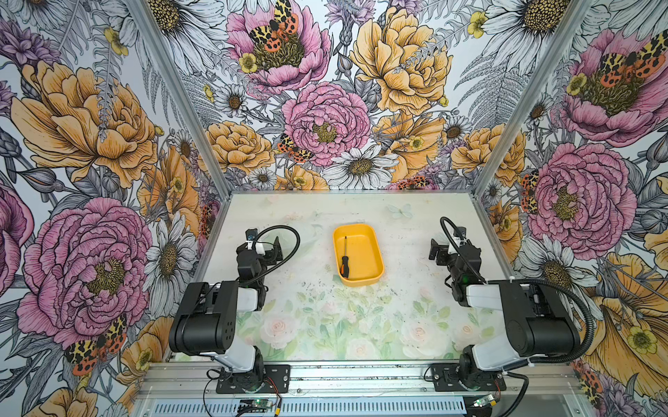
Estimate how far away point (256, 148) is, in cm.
109.4
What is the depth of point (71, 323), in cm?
55.6
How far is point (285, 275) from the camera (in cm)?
96.8
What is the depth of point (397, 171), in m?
1.20
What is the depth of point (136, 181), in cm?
72.8
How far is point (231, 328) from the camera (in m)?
0.49
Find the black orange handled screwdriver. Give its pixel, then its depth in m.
(344, 272), 0.958 m
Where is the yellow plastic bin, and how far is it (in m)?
(359, 243), 1.056 m
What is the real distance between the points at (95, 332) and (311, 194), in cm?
85.1
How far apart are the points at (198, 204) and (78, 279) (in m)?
0.52
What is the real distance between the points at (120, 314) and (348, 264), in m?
0.67
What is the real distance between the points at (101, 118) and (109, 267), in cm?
35.6
